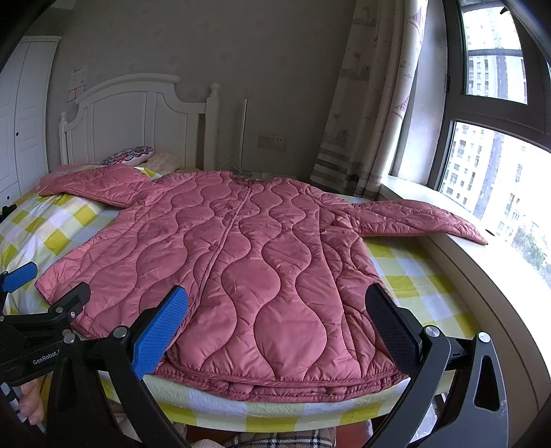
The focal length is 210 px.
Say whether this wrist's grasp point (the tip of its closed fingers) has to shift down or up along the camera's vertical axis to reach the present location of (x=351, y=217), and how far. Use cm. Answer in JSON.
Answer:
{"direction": "up", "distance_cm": 6.2}

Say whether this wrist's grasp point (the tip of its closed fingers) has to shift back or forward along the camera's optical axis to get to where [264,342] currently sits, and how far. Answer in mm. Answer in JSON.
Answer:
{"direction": "forward", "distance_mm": 71}

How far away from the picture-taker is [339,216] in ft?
1.610

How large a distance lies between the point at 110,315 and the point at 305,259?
0.300 m

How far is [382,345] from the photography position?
0.684 ft

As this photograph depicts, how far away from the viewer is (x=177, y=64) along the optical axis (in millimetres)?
1030

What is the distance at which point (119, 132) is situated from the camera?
3.901ft

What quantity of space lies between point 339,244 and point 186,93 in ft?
4.647

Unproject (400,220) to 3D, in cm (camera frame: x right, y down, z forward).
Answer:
(32.3, -1.9, 49.5)

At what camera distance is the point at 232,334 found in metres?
0.203

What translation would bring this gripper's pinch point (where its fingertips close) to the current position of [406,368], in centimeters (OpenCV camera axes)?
(4.8, 1.7, -7.3)

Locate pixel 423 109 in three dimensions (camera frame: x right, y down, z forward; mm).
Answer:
(780, -629, 814)

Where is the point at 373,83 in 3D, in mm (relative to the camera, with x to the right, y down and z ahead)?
(434, -648, 731)

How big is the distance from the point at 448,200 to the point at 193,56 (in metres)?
1.785

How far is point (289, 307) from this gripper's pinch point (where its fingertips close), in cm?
13.4

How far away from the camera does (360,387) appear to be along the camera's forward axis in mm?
173

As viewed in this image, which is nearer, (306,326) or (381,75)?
(306,326)

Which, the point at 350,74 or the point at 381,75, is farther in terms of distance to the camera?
the point at 350,74

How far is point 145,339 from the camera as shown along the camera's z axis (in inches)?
2.40

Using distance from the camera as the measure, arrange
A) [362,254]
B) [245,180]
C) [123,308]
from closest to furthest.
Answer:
[123,308]
[362,254]
[245,180]

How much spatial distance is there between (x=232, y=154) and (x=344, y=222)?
1161 millimetres

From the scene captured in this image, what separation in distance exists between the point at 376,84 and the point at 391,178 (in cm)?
46.5

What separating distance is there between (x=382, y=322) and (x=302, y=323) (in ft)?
0.530

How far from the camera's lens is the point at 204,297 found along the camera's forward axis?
239 mm

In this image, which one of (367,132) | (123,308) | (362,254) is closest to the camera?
(123,308)

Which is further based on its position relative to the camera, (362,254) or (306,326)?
(362,254)

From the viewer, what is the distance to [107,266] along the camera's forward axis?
246mm
